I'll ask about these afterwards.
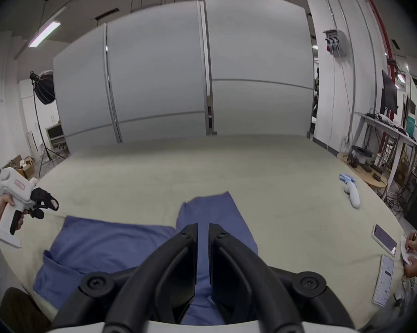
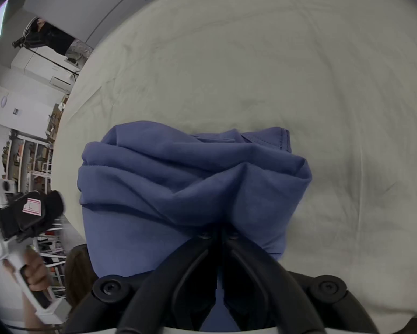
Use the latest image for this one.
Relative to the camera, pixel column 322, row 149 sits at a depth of 9 cm.
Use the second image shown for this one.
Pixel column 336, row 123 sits 8 cm from the camera.
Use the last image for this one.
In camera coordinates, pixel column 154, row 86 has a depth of 16 cm.
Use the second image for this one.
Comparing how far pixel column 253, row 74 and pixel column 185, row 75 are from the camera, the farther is pixel column 185, row 75.
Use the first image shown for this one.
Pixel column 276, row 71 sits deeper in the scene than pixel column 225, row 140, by 21 cm.
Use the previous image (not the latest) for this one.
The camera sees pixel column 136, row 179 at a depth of 56 cm.
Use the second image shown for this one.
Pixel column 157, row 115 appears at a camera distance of 15 cm.
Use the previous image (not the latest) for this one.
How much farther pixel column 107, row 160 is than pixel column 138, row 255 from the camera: 47 cm.
